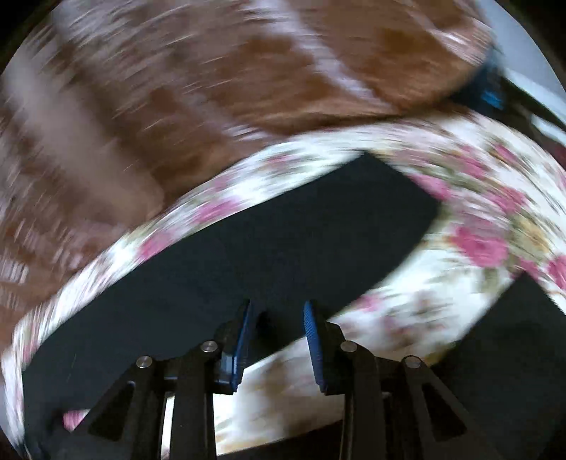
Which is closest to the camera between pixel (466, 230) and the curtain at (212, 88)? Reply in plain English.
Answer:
Between the curtain at (212, 88) and pixel (466, 230), the nearer to the camera turns out to be pixel (466, 230).
